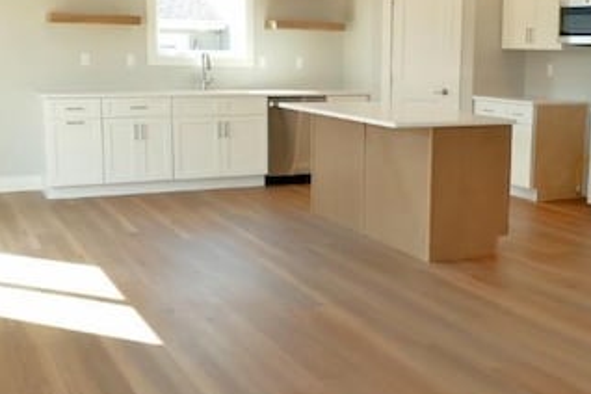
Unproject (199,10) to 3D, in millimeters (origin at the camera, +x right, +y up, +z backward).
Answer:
(-928, 1846, -8563)

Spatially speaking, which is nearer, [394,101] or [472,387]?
[472,387]

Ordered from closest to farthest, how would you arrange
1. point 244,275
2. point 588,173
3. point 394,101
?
point 244,275
point 588,173
point 394,101

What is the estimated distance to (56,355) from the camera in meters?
3.92

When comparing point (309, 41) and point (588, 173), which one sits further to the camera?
point (309, 41)

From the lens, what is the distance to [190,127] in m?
8.00

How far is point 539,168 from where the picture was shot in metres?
7.37

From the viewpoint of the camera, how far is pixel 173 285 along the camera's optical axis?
16.5 ft

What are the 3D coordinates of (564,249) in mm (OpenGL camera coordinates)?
(1876, -372, -5746)

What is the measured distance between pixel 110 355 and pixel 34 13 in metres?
4.83

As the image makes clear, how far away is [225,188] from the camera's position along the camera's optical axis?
826 centimetres

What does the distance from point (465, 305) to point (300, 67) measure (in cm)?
486

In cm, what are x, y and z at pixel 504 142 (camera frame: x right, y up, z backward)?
(137, 36, -544)

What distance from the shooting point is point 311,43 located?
8916 millimetres

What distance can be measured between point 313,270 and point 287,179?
3398 mm

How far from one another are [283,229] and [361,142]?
917 millimetres

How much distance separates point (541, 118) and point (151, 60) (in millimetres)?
3724

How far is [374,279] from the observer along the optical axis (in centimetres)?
504

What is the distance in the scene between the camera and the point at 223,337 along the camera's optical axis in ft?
13.5

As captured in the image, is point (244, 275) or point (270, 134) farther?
point (270, 134)

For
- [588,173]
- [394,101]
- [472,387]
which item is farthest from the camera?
[394,101]

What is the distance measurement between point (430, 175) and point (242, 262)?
4.34 feet

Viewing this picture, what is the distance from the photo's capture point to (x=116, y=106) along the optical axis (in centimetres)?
771
